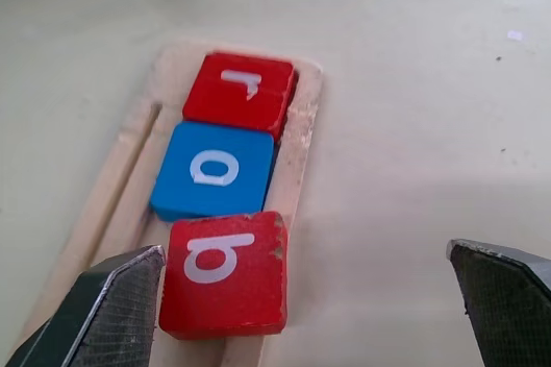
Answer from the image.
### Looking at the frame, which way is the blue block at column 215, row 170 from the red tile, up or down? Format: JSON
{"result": "up"}

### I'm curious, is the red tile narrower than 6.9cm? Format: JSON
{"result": true}

